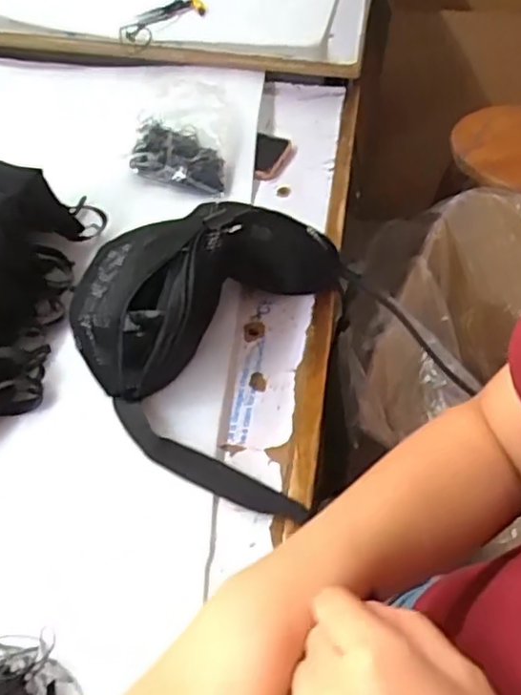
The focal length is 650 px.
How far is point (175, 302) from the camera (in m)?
0.468
